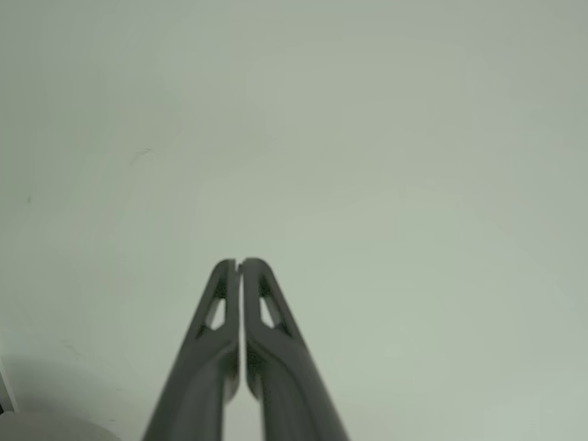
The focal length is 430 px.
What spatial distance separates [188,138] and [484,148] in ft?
1.337

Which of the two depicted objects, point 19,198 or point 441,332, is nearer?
point 19,198

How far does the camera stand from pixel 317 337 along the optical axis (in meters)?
0.759

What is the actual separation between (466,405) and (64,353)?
2.528 ft

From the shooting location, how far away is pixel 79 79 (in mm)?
524

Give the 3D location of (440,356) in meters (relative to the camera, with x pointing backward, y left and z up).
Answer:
(-0.807, -0.261, -0.246)

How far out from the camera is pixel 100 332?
2.317ft

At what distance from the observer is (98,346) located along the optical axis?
72.0 centimetres

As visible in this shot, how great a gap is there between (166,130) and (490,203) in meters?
0.480

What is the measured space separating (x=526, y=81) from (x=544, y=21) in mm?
71

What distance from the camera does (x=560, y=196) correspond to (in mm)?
683

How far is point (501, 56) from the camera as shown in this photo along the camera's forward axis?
58.3 cm

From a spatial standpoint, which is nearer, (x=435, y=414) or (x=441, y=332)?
(x=441, y=332)

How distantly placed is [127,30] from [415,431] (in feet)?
2.908

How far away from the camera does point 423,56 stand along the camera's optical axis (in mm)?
570

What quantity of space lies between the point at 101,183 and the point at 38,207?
0.358ft

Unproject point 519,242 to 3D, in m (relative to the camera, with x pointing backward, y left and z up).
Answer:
(-0.713, -0.345, -0.036)

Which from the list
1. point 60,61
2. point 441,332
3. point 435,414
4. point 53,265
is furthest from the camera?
point 435,414

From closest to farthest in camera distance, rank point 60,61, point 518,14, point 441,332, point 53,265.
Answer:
1. point 60,61
2. point 518,14
3. point 53,265
4. point 441,332

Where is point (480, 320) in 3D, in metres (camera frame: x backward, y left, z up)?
(-0.777, -0.317, -0.172)

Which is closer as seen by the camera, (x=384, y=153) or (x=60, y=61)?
(x=60, y=61)

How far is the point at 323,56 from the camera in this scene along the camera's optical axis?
554 millimetres

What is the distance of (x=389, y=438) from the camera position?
35.26 inches
